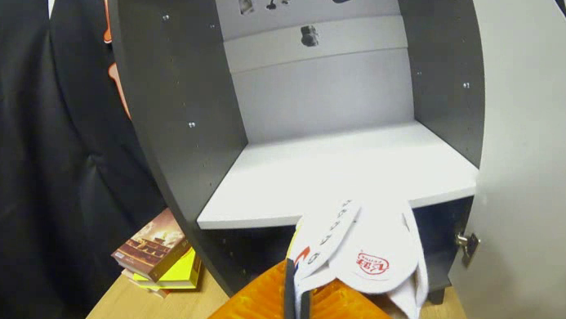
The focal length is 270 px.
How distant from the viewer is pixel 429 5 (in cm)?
27.3

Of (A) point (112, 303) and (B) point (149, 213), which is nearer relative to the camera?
(A) point (112, 303)

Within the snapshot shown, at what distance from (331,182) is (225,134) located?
0.664 feet

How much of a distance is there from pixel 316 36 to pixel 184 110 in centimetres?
28.6

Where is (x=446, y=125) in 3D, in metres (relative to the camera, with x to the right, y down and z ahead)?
(0.245, -0.057, 0.346)

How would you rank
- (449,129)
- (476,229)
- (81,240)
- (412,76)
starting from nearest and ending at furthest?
(476,229), (449,129), (412,76), (81,240)

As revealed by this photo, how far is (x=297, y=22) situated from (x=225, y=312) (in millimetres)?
495

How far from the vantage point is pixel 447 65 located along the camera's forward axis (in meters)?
0.289

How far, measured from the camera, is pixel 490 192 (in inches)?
8.58

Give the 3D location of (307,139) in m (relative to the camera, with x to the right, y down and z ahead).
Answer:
(0.046, -0.043, 0.501)

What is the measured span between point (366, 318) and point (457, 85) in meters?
0.329

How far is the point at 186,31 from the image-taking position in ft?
1.045

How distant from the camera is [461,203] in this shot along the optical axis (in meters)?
0.296

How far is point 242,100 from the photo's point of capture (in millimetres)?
507

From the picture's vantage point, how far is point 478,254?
0.802 ft

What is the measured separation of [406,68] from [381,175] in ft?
0.884

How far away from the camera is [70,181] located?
0.770 metres

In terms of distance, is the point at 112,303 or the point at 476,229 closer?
the point at 476,229

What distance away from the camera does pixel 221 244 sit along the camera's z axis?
1.150ft

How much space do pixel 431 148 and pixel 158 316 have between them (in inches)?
26.60

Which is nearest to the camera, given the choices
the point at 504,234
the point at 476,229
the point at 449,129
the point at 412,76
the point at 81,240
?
the point at 504,234

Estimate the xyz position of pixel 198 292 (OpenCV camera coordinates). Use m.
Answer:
(-0.200, 0.352, 0.527)

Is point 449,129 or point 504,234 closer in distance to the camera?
point 504,234
